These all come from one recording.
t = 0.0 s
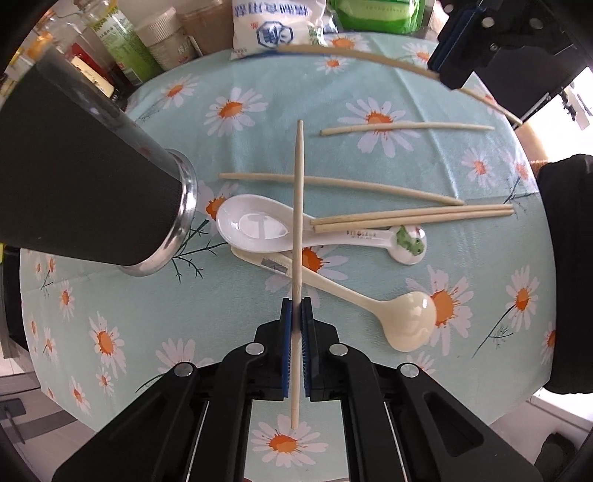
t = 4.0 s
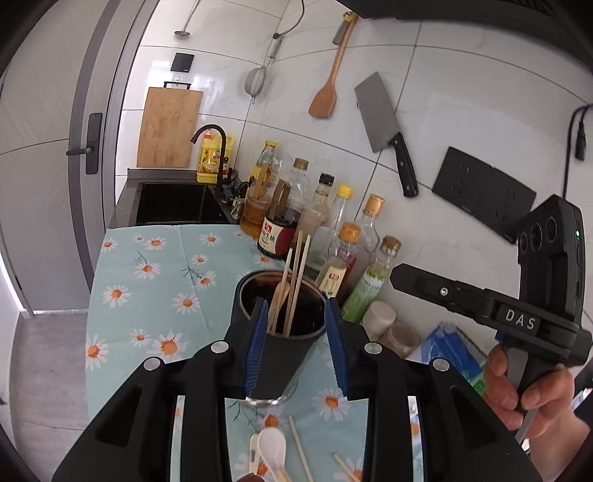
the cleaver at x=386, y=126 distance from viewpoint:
15.2 in
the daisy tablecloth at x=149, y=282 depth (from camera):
15.2 in
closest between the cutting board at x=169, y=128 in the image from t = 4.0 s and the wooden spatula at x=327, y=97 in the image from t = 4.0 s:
the wooden spatula
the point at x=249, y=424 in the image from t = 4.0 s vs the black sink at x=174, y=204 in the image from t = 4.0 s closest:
the point at x=249, y=424 in the image from t = 4.0 s
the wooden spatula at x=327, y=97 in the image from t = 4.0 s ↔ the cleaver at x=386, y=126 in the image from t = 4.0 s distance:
9.0 in
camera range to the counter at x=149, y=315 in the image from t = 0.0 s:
6.3 in
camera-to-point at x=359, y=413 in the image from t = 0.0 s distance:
2.0 in
